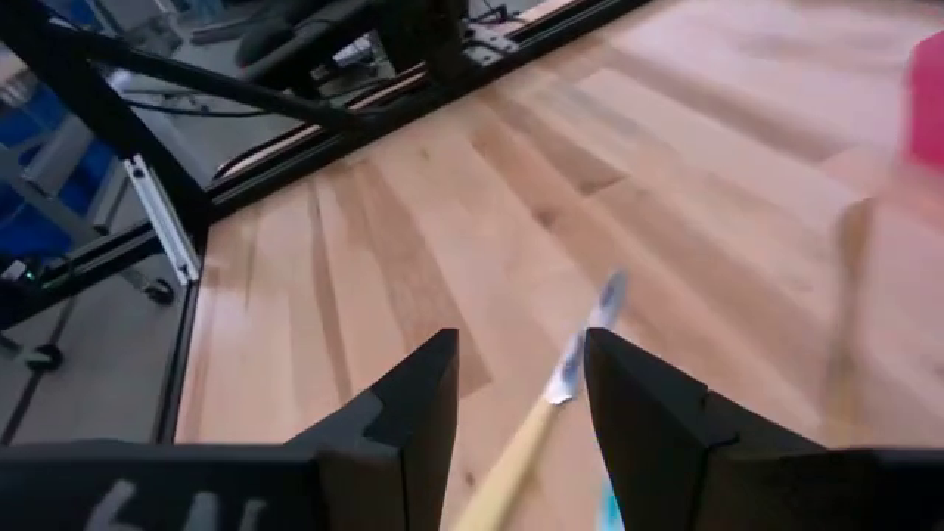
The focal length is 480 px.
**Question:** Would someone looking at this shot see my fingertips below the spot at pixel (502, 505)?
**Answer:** no

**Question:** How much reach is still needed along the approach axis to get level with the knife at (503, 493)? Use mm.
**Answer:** 93

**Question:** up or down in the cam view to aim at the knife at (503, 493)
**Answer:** down

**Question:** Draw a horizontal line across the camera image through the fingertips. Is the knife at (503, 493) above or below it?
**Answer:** below

